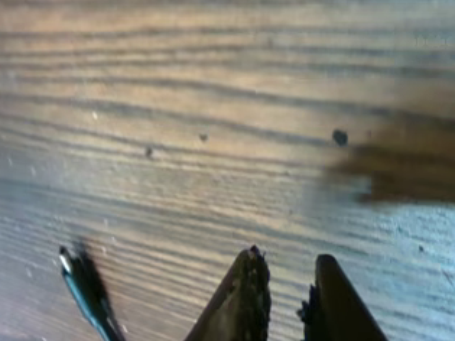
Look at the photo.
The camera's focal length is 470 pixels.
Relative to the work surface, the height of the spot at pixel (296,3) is 0.0 cm.
